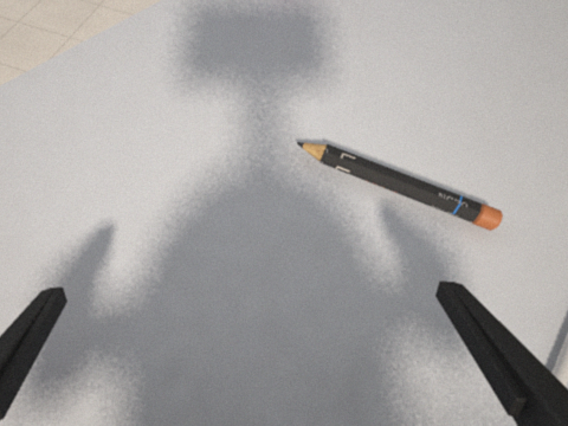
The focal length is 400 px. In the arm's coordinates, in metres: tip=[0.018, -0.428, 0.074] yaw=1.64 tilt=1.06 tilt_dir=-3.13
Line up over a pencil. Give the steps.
Pencil: at (406, 185)
Spot straight below the gripper: (239, 324)
Gap right in the image ≈ 0.068 m
Gap up in the image ≈ 0.056 m
Image right, in the arm's axes = (cos(yaw), sin(yaw)) = (cos(1.64), sin(1.64)) = (-0.069, 0.998)
Image up, in the arm's axes = (-sin(yaw), cos(yaw)) = (-0.998, -0.069)
Move = gap right * image right + gap up * image up = 0.068 * (-0.069, 0.998) + 0.056 * (-0.998, -0.069) = (-0.061, 0.064) m
Goal = tip + move = (0.018, -0.428) + (-0.061, 0.064) = (-0.043, -0.364) m
Distance to move = sqrt((-0.061)^2 + 0.064^2) = 0.088 m
Lined up to begin with (within 0.02 m)? 0.088 >= 0.02, so no
